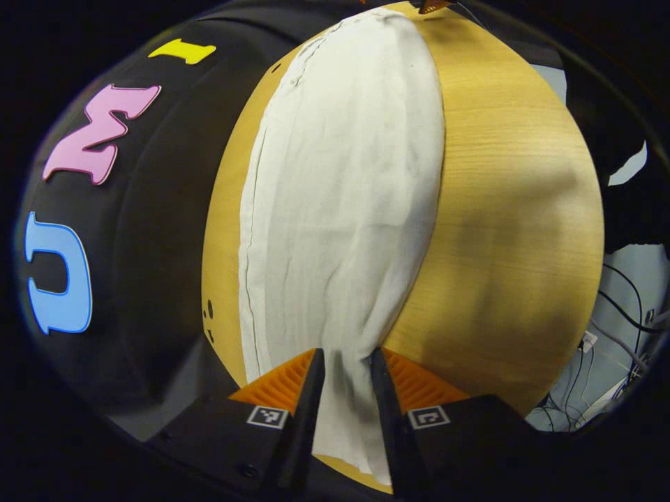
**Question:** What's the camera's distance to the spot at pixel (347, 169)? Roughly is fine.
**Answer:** Roughly 0.16 m.

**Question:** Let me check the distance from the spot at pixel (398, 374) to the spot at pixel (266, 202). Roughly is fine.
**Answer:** Approximately 0.24 m.

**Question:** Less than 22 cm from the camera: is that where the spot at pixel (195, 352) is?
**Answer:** nope

